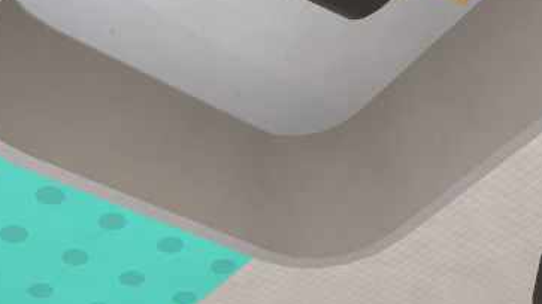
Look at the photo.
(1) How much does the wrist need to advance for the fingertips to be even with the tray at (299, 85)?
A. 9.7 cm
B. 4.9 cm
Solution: A.
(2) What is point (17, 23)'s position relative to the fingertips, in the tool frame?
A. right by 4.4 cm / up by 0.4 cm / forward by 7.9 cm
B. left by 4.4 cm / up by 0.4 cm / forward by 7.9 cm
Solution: B.
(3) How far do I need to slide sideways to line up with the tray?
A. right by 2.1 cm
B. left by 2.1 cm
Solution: A.
